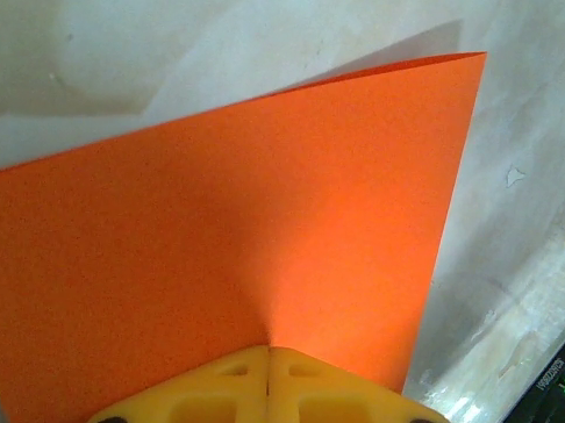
- Please tell me the depth of the point at column 120, row 366 as seen from the camera. Measure in inches. Tell me briefly.
- Roughly 2.7 inches from the viewpoint.
- How far from the camera would you say the point at column 474, row 286 is (inches)? Answer in a sentence.
- It's roughly 6.7 inches from the lens.
- From where this photo was taken, how far away is the point at column 340, row 388 (inches)? Answer in a sentence.
- Its depth is about 2.9 inches.
